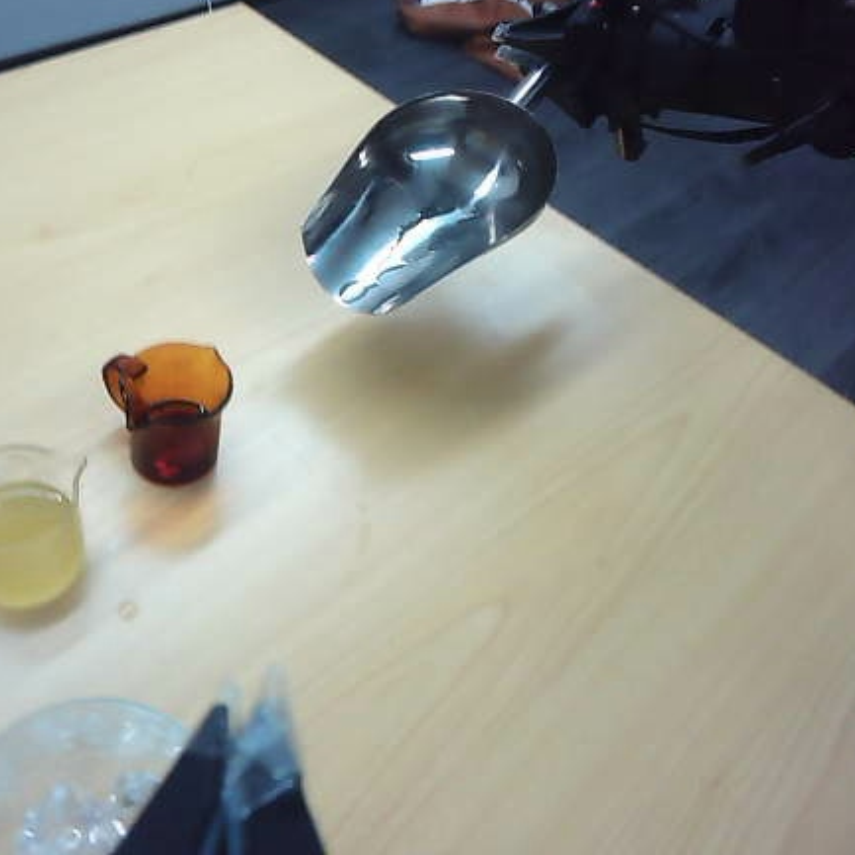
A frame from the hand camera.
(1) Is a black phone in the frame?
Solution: no
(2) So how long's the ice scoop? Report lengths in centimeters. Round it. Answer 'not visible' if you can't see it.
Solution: around 17 cm
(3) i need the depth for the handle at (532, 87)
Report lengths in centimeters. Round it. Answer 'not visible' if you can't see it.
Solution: around 59 cm
